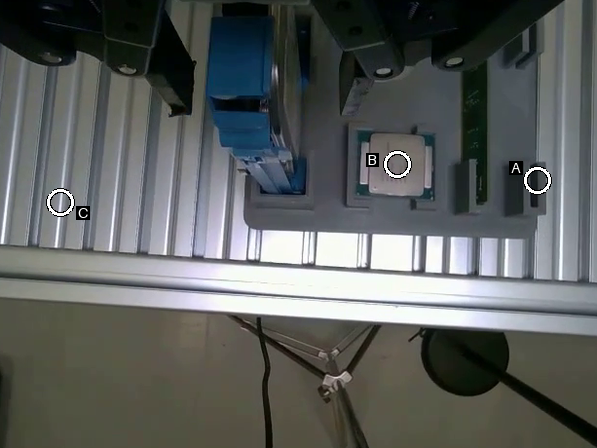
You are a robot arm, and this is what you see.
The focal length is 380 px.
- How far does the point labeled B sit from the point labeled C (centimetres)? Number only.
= 24.2
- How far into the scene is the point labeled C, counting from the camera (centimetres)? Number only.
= 27.6
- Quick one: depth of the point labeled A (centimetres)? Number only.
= 24.8
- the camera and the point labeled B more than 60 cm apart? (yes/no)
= No.
